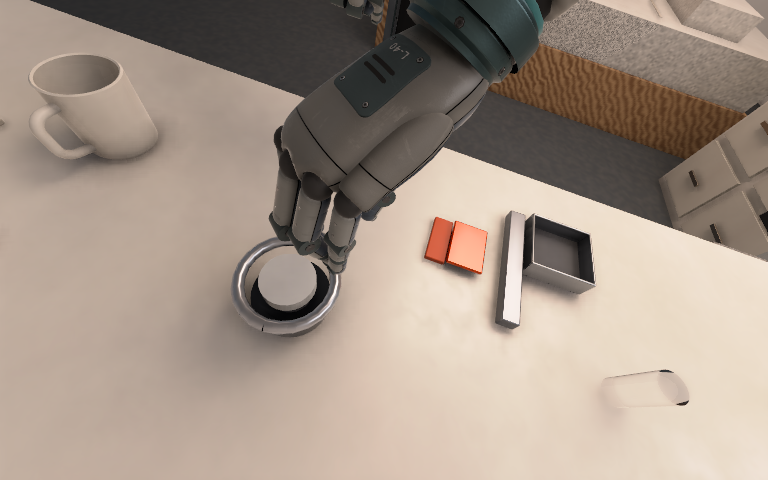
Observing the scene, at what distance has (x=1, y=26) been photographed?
1.611 ft

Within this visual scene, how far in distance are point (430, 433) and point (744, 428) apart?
0.390 m

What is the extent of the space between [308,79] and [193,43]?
2.386 ft

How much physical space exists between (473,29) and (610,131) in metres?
2.556

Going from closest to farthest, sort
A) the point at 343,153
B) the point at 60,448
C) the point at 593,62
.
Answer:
the point at 343,153 < the point at 60,448 < the point at 593,62

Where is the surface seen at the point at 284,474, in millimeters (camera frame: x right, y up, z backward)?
(-88, -207, -258)

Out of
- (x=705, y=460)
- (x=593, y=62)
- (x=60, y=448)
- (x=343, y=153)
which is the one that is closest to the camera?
(x=343, y=153)

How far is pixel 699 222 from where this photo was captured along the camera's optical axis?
149.5 cm

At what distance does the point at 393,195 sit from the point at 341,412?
0.220 meters

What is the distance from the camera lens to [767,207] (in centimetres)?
123.9

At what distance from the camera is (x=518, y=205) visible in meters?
0.479

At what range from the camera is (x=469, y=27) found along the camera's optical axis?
11.6 cm

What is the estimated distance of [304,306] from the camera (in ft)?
1.008

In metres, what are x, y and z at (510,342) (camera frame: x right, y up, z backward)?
(0.154, -0.125, -0.356)

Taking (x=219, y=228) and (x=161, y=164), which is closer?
(x=219, y=228)

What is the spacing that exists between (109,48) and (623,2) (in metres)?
2.382

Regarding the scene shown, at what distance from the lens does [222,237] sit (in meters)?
0.363

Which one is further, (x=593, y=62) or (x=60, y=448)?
(x=593, y=62)

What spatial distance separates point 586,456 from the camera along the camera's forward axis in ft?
1.003

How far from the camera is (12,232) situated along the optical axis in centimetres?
32.4

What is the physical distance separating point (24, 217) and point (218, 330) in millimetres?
267

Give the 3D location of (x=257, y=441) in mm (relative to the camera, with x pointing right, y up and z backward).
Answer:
(-115, -184, -267)
